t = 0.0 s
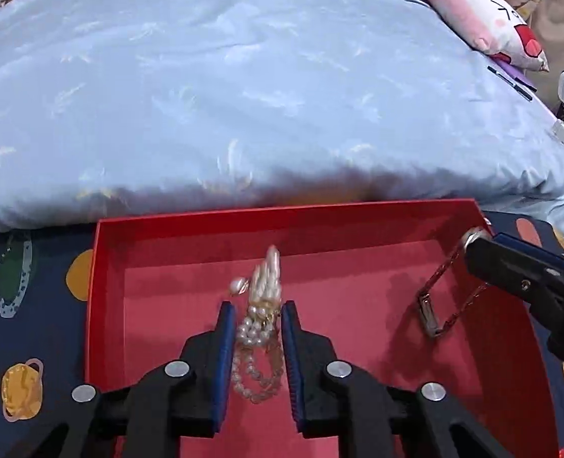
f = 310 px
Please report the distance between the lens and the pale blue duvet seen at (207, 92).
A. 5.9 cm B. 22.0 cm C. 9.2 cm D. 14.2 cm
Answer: B
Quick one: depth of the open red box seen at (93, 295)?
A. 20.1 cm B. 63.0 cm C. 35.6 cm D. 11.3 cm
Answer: D
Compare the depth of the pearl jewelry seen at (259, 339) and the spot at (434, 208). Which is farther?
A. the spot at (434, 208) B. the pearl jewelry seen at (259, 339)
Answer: A
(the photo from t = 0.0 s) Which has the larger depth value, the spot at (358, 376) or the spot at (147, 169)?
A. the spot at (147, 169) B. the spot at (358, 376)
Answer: A
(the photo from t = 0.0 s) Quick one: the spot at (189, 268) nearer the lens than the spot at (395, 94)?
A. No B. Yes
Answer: B
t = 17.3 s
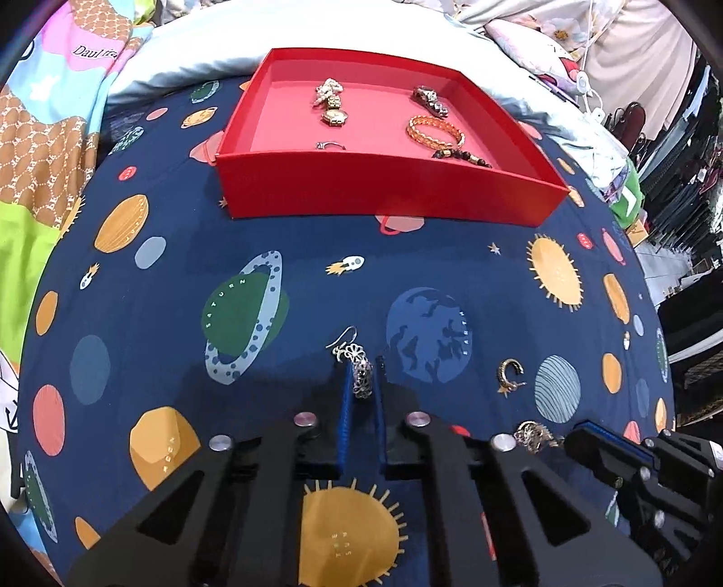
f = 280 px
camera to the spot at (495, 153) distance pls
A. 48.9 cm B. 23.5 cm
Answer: B
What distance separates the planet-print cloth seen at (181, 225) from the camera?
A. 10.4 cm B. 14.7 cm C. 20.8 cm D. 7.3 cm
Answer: B
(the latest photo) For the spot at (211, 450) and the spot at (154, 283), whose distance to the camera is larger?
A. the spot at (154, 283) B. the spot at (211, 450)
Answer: A
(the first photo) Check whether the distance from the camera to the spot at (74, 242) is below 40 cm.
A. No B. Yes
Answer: B
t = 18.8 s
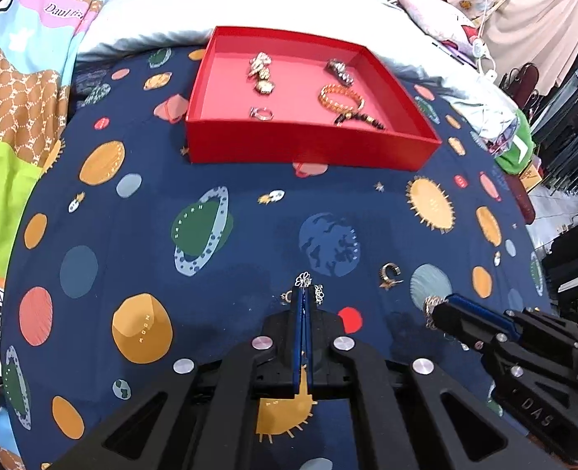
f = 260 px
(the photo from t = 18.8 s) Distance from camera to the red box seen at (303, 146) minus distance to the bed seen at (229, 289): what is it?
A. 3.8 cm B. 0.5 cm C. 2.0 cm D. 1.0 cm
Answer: A
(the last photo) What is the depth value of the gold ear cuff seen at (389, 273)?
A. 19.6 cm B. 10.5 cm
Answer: A
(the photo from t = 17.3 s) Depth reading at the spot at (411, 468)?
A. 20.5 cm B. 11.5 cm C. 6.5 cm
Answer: C
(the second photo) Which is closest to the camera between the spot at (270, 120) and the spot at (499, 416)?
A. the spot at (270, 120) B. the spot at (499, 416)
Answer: B
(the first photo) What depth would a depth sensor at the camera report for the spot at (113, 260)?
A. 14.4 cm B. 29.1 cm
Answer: A
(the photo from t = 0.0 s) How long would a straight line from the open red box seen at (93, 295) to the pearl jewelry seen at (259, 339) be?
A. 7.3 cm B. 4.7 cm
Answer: A
